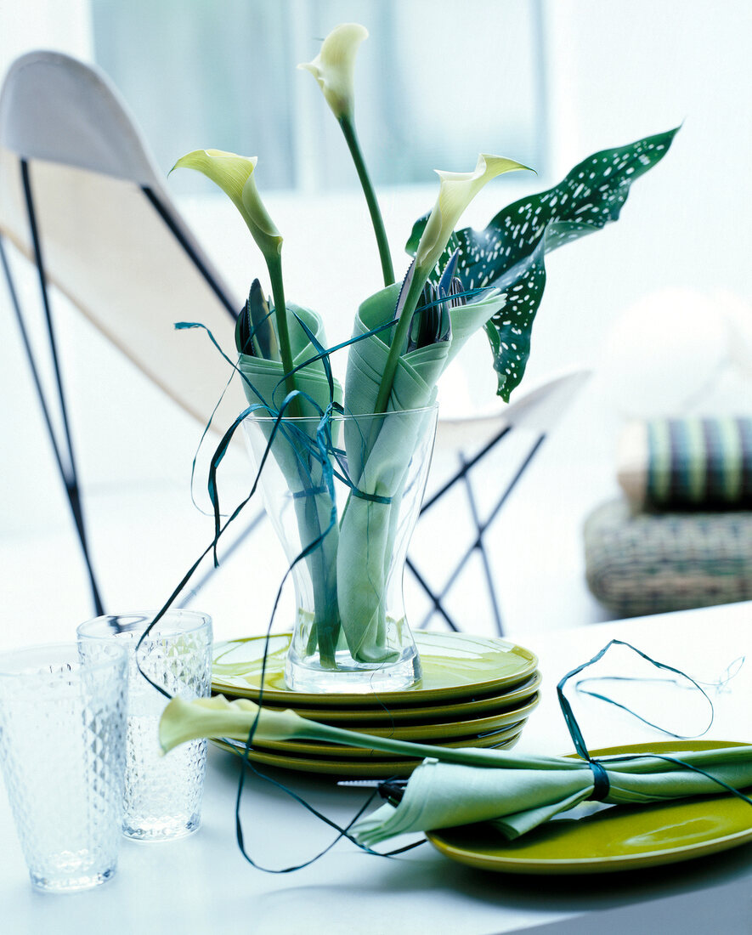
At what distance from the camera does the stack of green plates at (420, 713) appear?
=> The stack of green plates at (420, 713) is at a depth of 110.0 centimeters.
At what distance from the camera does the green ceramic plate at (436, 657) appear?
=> The green ceramic plate at (436, 657) is at a depth of 123.7 centimeters.
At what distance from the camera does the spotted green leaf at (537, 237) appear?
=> The spotted green leaf at (537, 237) is at a depth of 122.5 centimeters.
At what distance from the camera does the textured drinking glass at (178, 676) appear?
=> The textured drinking glass at (178, 676) is at a depth of 107.3 centimeters.
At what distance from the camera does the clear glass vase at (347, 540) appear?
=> The clear glass vase at (347, 540) is at a depth of 112.1 centimeters.
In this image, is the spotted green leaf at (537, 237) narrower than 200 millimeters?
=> Yes.
